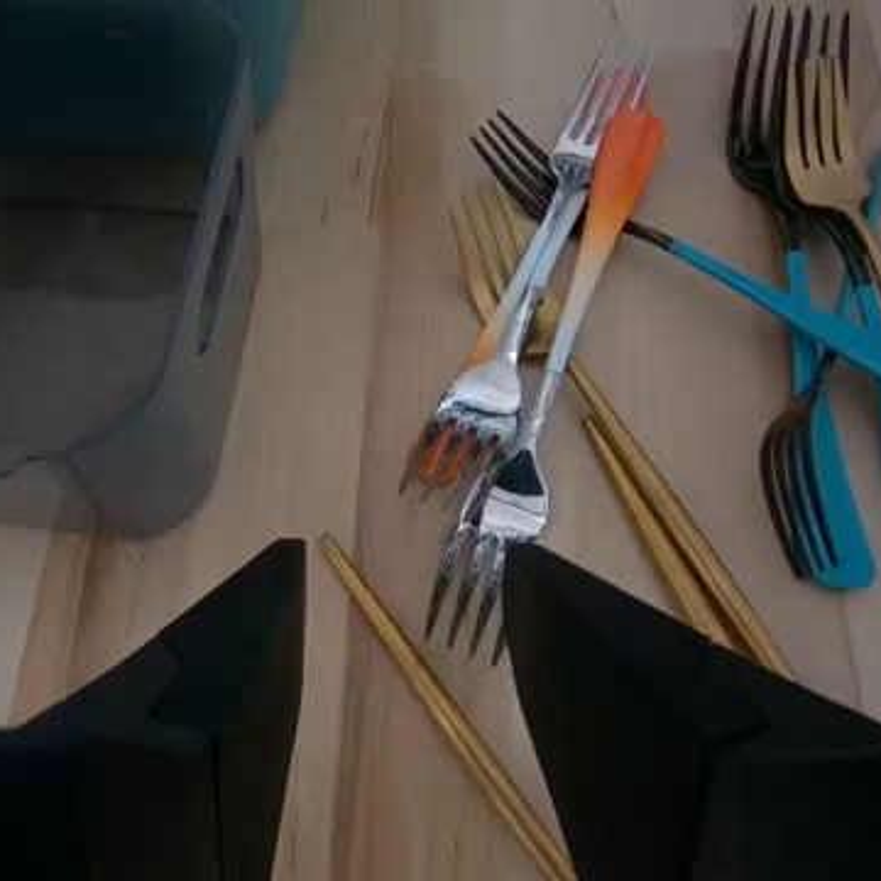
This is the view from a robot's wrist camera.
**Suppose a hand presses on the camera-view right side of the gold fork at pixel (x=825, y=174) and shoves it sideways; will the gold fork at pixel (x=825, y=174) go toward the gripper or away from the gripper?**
Toward the gripper.

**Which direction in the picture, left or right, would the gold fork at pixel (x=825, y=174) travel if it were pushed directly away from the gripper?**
Right.

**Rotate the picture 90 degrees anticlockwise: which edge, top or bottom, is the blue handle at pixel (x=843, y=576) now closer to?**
Top.

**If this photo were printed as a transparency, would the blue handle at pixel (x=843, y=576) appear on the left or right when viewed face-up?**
Right.

